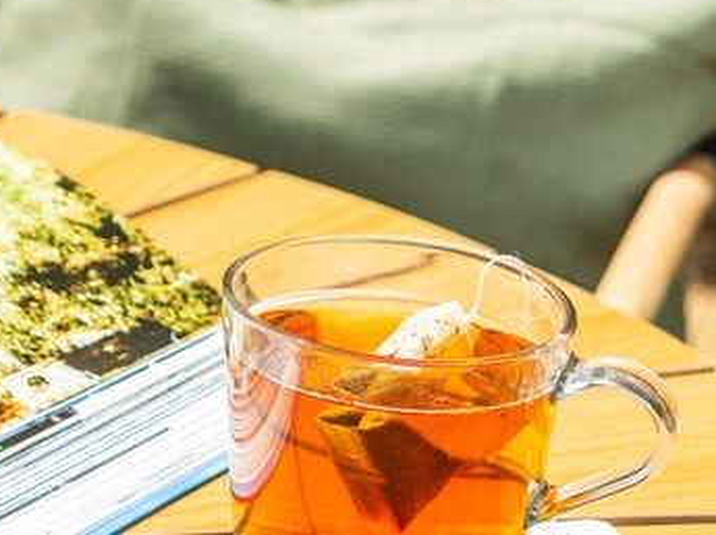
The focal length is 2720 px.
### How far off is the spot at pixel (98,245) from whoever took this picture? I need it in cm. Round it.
89 centimeters.

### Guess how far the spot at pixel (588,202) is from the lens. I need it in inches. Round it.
49 inches.

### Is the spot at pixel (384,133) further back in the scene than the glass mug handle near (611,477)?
Yes.

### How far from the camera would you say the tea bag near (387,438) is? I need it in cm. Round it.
74 centimeters.

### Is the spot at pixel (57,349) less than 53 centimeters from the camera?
No.

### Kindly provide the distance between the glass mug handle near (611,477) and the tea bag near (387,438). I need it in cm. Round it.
7 centimeters.

